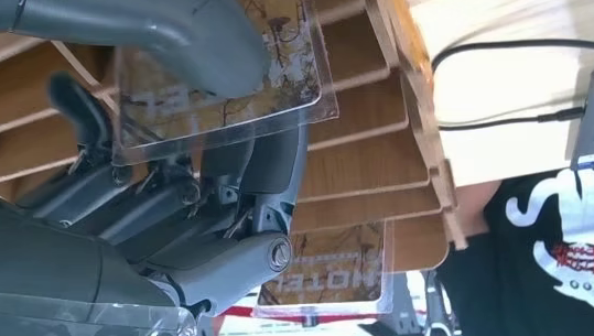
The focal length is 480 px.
Please tell me the depth of pixel (x=34, y=159) as seen from the camera. Don't use digits.
twenty-one centimetres

What's the range from the camera to pixel (x=302, y=252)? Don't use digits.
twenty-two centimetres

how far away is pixel (x=12, y=76) from the camera in this shot
Don't use digits.
nineteen centimetres

Pixel (x=392, y=96) or pixel (x=305, y=241): which one is nearer the camera?
pixel (x=392, y=96)

How far is it from pixel (x=305, y=241) over to pixel (x=4, y=126)? Don't use digits.
fourteen centimetres

If you measured straight from pixel (x=392, y=96) to pixel (x=302, y=252) with a ruler, what would you get? Don't use digits.
nine centimetres

Distance of pixel (x=42, y=169) from the lens? Don't use digits.
twenty-one centimetres

What is the distance between the camera and pixel (x=4, y=126)? Don't use digits.
nineteen centimetres

